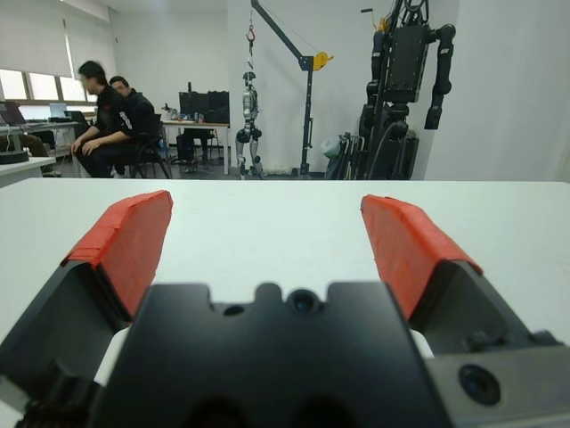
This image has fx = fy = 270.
From where this photo was taken, how far away is point (x=332, y=30)? Roughly is fine. Answer in a sentence.

Its depth is about 11 feet.

Would point (x=505, y=118) be farther from the viewpoint than point (x=161, y=75)?

No

does point (x=100, y=25) sit closer to the lens than point (x=475, y=165) does

No

Measure point (x=565, y=249) to point (x=100, y=25), straight line. Roughly is fine. Answer in a sentence.

That's roughly 20 feet.

For this image, determine the depth of point (x=565, y=249). Roughly is fine. Answer in a sentence.

I'd estimate 1 foot.

Say the depth of point (x=337, y=38). Roughly is fine. Tell me briefly.

Approximately 11 feet.

